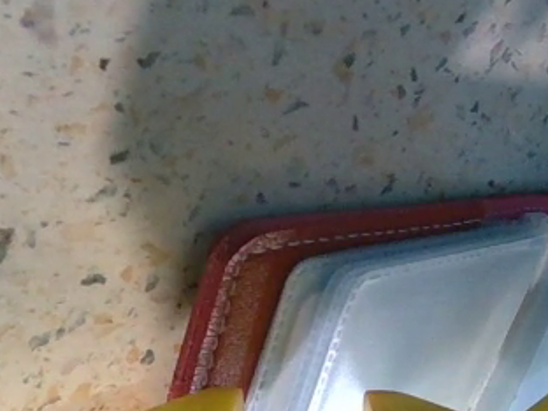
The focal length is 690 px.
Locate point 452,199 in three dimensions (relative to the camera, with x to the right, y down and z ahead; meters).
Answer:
(0.032, -0.001, 0.121)

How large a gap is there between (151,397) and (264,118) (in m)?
0.043

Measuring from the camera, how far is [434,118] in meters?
0.107

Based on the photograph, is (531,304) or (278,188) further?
(531,304)

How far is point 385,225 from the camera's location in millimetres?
105

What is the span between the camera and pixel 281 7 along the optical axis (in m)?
0.079

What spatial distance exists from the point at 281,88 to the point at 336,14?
11 mm

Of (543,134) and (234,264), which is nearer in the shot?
(234,264)

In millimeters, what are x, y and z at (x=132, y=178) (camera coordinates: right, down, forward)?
(-16, -3, 78)

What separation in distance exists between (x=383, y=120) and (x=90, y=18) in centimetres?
4.8

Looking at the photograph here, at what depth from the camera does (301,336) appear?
0.097m

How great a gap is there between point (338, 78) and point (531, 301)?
3.01 inches

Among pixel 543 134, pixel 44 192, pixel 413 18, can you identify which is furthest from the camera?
pixel 543 134

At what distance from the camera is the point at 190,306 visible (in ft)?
0.307

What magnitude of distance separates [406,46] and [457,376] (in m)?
0.071

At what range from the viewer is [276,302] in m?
0.095

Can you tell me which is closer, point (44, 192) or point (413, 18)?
point (44, 192)

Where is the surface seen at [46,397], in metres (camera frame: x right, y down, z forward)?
(-0.028, 0.024, 0.086)

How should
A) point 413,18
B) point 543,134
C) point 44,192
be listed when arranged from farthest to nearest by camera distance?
point 543,134 → point 413,18 → point 44,192

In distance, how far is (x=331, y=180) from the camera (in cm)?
9.9

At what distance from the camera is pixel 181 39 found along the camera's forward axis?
0.073m

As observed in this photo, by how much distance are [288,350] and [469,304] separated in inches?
1.63

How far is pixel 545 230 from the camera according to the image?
132 mm
